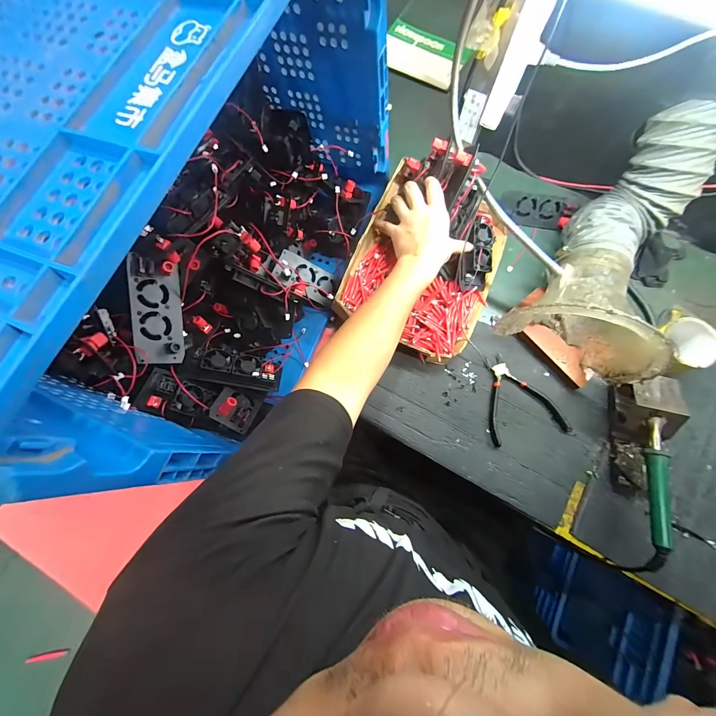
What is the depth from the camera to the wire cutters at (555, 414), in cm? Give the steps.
Opposite edges: (498, 356), (498, 448)
Physical span parallel to the image plane: about 15.4 cm
Span in pixels = 448 - 356 = 92 px
Focal length: about 320 px
Depth = focal length * physical span / span in pixels = 320 * 15.4 / 92 = 53.6 cm
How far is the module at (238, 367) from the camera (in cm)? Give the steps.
Opposite edges: (184, 360), (281, 376)
Physical span parallel to the image plane: about 14.5 cm
Span in pixels = sqrt((281 - 184)^2 + (376 - 360)^2) = 98 px
Depth = focal length * physical span / span in pixels = 320 * 14.5 / 98 = 47.3 cm
